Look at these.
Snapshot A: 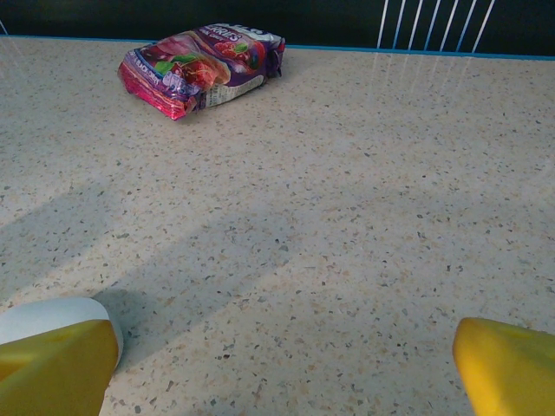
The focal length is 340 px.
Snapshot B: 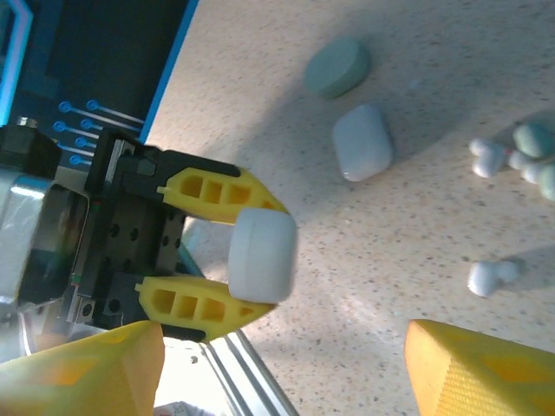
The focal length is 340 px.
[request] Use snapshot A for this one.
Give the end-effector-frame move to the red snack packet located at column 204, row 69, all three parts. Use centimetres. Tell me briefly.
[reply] You'd move 6.3 cm to the left, 5.4 cm up and 23.0 cm forward.
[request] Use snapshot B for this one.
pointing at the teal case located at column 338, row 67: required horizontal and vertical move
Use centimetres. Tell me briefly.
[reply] Shift it 4.8 cm to the right and 5.5 cm up.
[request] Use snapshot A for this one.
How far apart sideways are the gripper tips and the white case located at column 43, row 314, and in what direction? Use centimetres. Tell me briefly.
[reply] Best guess: 10.7 cm to the left.
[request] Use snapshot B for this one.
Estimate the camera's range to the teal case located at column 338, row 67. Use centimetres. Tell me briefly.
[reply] Estimated at 28.8 cm.
